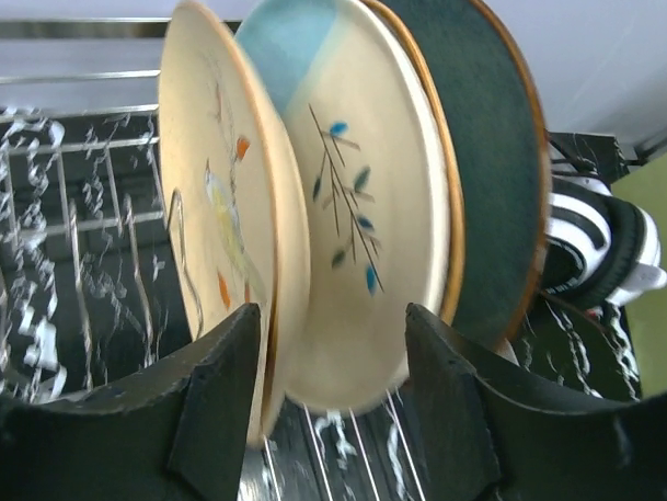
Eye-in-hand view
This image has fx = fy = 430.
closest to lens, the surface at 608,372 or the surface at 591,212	the surface at 591,212
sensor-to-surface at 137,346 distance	0.29 metres
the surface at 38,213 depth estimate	0.30 metres
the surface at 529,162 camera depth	0.15 metres
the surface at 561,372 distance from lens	0.37 metres
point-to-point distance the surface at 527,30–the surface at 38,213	0.38 metres
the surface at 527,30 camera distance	0.33 metres
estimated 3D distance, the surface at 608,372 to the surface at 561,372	0.05 metres
